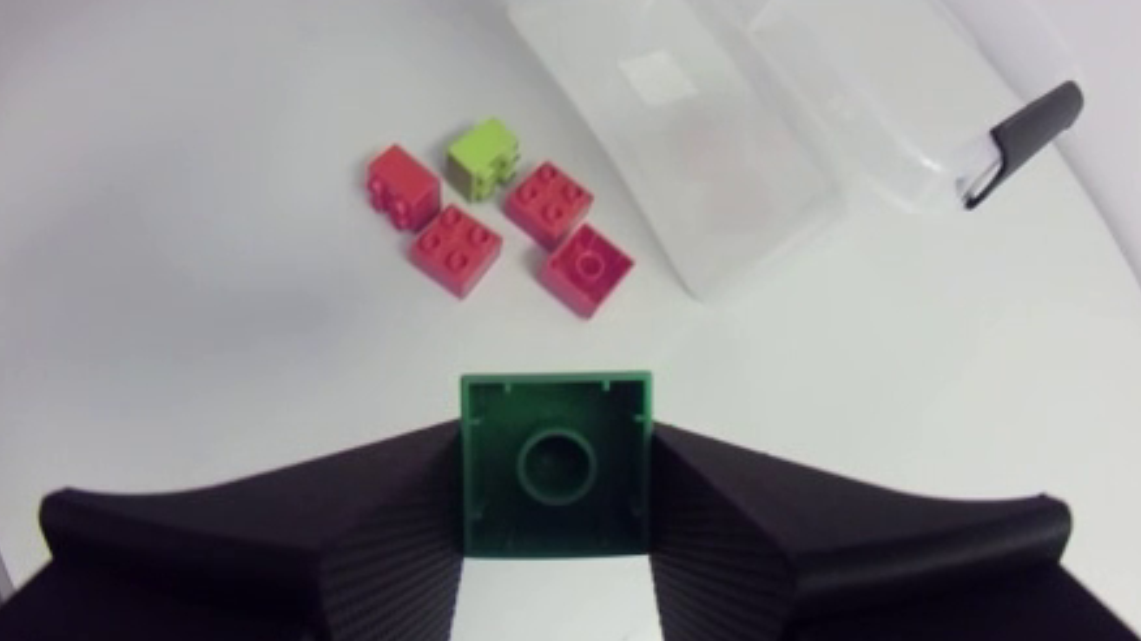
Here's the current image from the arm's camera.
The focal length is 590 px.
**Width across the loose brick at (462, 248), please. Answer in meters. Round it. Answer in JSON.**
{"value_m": 0.03}

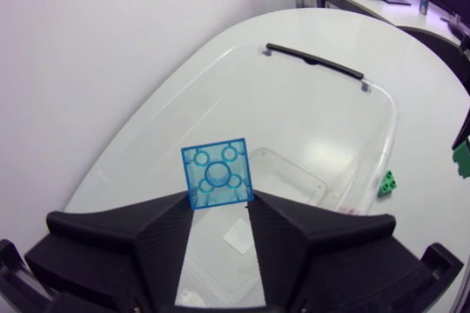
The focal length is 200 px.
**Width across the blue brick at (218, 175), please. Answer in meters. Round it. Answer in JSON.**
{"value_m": 0.03}

